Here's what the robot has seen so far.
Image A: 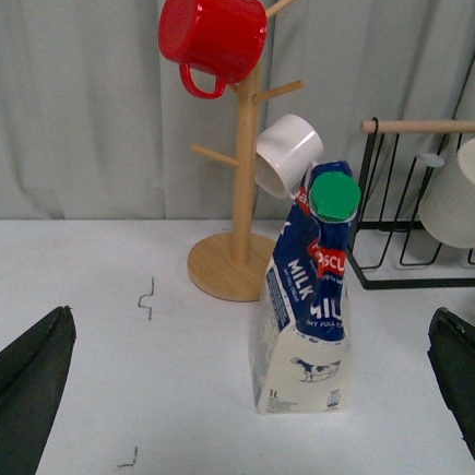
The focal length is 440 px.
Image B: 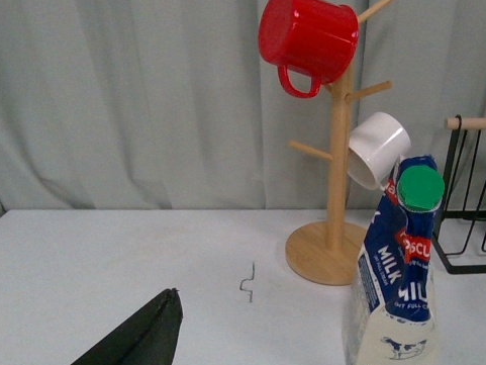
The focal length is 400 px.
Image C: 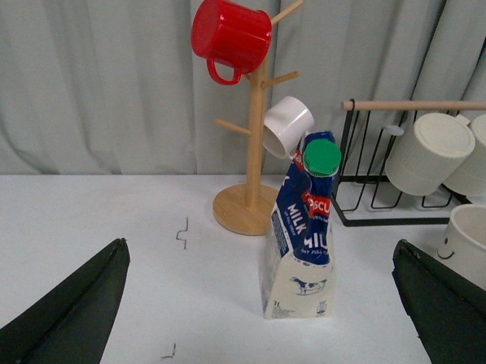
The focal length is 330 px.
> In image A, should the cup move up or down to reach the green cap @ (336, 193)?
down
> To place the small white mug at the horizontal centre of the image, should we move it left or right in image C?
left
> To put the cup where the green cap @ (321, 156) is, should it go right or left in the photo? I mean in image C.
right
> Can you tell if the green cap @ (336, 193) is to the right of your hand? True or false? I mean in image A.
true
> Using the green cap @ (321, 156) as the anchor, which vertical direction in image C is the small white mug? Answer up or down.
down
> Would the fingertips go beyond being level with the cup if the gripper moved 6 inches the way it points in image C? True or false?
false
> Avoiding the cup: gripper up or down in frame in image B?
down
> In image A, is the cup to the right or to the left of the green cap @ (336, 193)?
left
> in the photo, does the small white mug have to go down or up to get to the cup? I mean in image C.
up
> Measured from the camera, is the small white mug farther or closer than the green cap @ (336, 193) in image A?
farther
